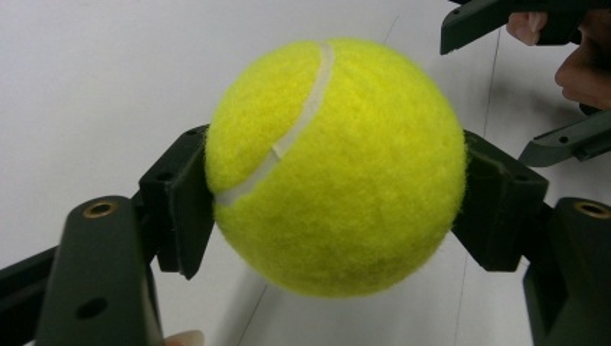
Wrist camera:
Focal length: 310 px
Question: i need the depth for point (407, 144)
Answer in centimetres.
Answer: 6.3cm

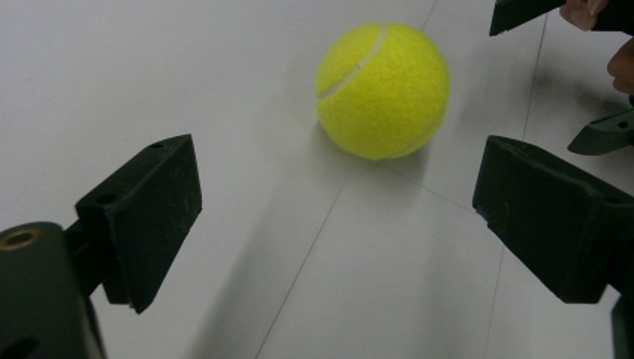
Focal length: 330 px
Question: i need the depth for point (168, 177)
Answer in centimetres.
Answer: 8.2cm

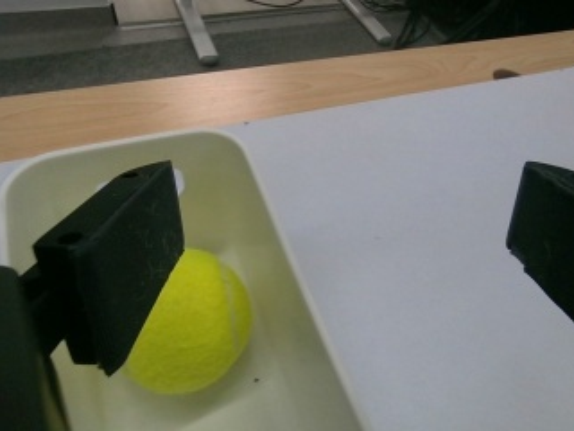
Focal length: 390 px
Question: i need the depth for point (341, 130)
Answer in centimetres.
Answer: 33.8cm

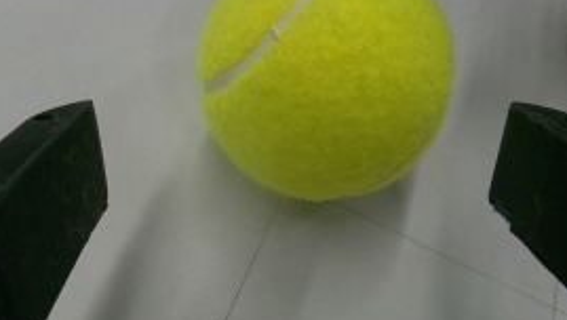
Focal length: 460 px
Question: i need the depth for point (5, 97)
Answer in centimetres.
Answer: 13.7cm

